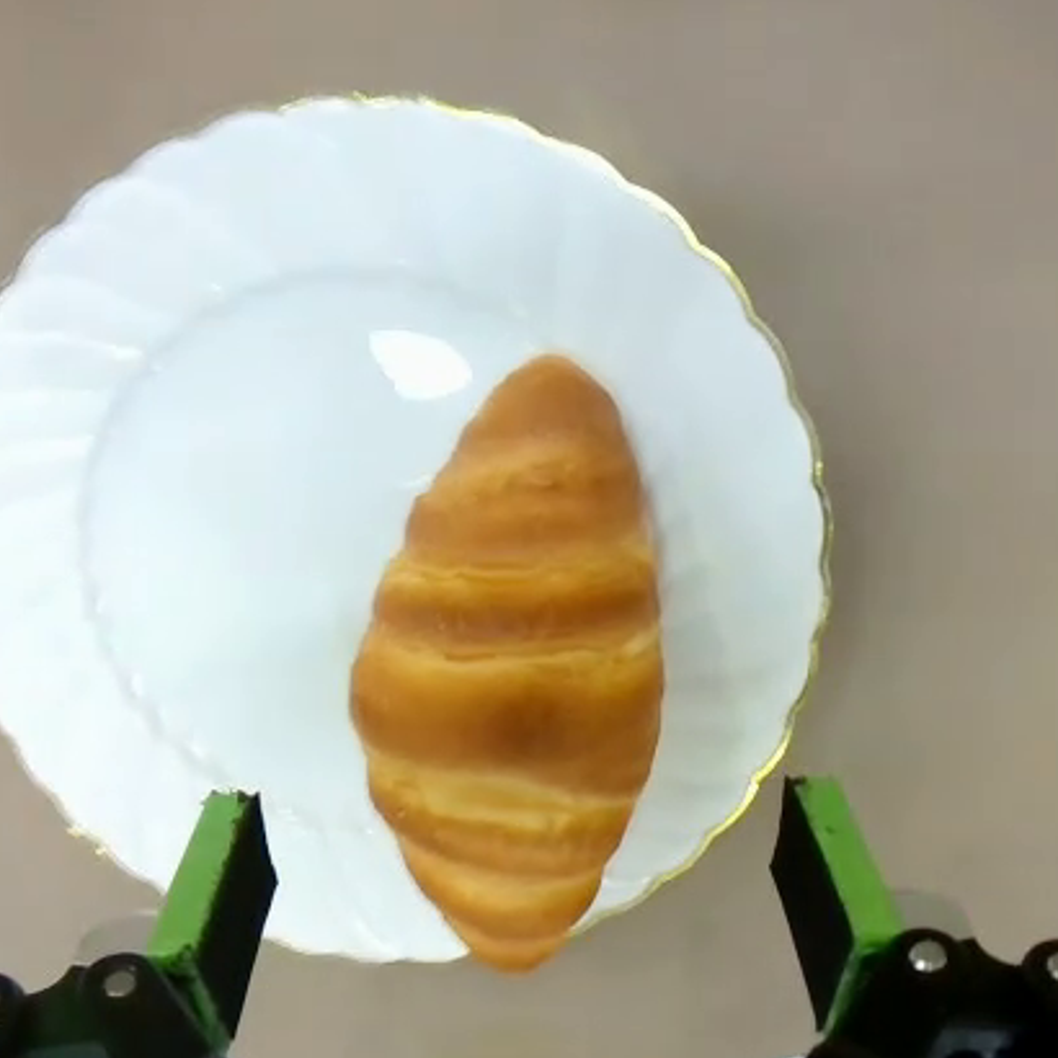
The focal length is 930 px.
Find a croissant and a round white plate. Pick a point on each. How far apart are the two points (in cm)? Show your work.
Croissant: pixel (509, 661), depth ≈ 18.1 cm
Round white plate: pixel (233, 365), depth ≈ 20.3 cm
Gap in the image plane ≈ 8.8 cm
Depth gap = 20.3 - 18.1 = 2.2 cm
Distance = sqrt(gap in the image plane^2 + depth gap^2) = sqrt(8.8^2 + 2.2^2) = 9.1 cm
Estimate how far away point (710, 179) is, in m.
0.186
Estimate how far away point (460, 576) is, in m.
0.188
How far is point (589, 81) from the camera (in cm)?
18.3
